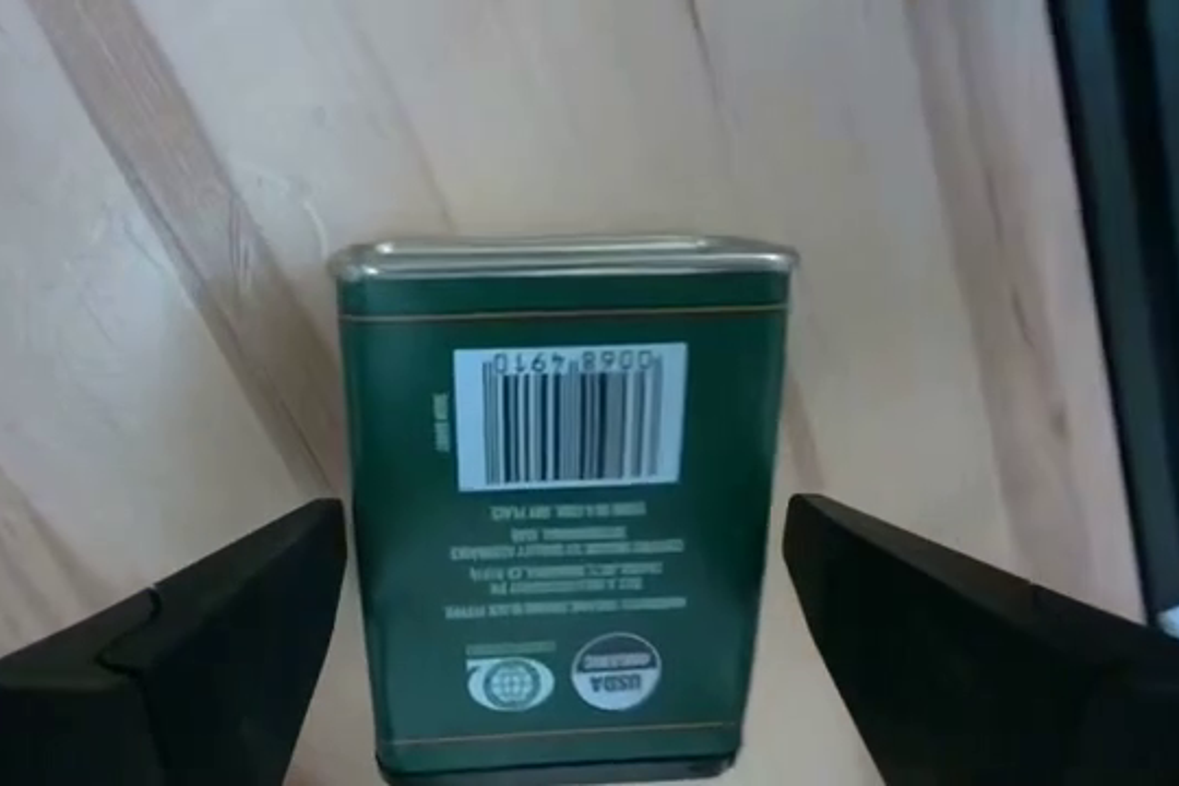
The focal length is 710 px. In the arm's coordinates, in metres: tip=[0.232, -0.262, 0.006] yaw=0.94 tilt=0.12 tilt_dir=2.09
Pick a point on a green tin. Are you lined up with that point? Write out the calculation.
Green tin: pixel (562, 503)
Going straight down, the gripper lands at: (578, 523)
Error right in the image ≈ -0.004 m
Error up in the image ≈ 0.009 m
Image right, in the arm's axes = (cos(yaw), sin(yaw)) = (cos(0.94), sin(0.94)) = (0.590, 0.808)
Image up, in the arm's axes = (-sin(yaw), cos(yaw)) = (-0.808, 0.590)
Move = error right × image right + error up × image up = -0.004 × (0.590, 0.808) + 0.009 × (-0.808, 0.590) = (-0.010, 0.002) m
Goal = tip + move = (0.232, -0.262) + (-0.010, 0.002) = (0.222, -0.260) m
Length of the move = √((-0.010)² + 0.002²) = 0.010 m
Lined up (within 0.02 m)? 0.010 < 0.02, so yes
